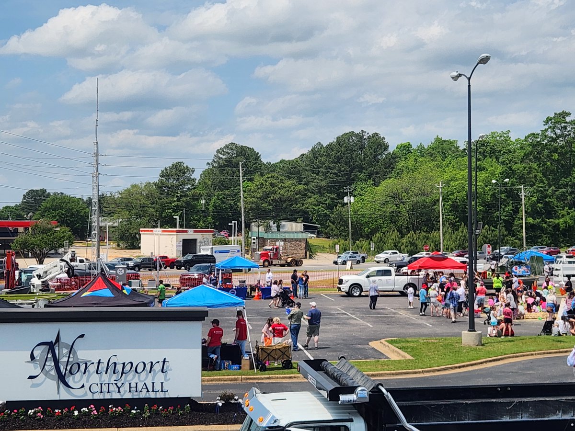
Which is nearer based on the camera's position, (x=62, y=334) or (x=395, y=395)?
(x=395, y=395)

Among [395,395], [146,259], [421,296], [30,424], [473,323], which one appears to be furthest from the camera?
[146,259]

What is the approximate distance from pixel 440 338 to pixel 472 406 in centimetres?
1630

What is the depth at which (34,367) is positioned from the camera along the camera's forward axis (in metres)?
11.6

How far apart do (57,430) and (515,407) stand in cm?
751

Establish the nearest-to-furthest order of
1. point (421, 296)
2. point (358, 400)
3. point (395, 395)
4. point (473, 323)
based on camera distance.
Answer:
point (358, 400) < point (395, 395) < point (473, 323) < point (421, 296)

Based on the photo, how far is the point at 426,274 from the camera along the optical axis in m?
35.7

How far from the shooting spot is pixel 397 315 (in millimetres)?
29375

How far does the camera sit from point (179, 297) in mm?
18172

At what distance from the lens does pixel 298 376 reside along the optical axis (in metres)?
16.3

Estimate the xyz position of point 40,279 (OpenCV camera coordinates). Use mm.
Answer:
(-16254, 4218, 42844)

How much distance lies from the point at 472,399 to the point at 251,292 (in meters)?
31.5

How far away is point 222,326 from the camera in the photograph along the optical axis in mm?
25297

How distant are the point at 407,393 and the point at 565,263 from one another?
4697cm

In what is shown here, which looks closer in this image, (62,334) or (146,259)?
(62,334)

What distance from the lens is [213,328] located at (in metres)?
17.2

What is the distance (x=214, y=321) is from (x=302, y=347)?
16.0 feet

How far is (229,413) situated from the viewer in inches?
453

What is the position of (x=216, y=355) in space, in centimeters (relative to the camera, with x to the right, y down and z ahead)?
(-187, 370, 1722)

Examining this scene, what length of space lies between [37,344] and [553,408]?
8.77 metres

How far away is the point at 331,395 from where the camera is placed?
5.52m

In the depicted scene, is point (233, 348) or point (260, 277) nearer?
point (233, 348)

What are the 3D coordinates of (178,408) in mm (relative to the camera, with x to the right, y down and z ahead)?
(-1961, 3469, 11688)
